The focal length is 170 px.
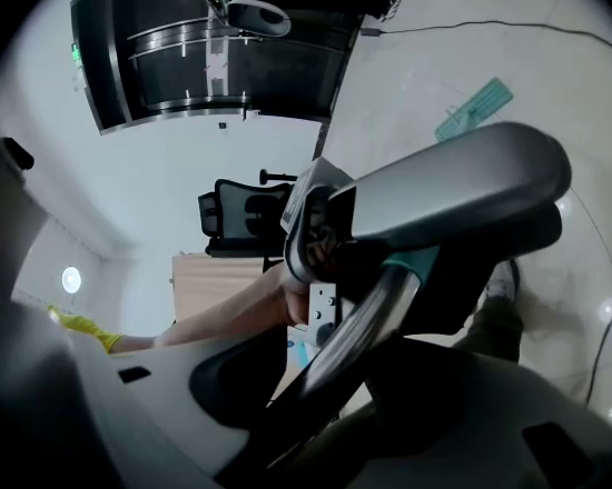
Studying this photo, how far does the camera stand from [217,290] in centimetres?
171.9

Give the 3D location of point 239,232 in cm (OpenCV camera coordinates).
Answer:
(-55.9, -9.8, 138.5)

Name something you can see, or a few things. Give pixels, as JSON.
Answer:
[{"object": "metal pole", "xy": [357, 325]}]

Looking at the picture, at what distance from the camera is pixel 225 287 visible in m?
1.722

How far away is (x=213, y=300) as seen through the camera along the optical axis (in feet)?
5.596

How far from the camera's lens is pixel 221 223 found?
4.381 ft

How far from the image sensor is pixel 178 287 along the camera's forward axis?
1.725m

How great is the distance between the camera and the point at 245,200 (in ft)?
4.077

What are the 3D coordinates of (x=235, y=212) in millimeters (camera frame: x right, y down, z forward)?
(-563, -250, 1292)

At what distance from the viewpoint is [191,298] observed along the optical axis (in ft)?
5.615

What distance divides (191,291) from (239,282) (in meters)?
0.613

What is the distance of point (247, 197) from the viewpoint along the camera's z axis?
4.040 ft
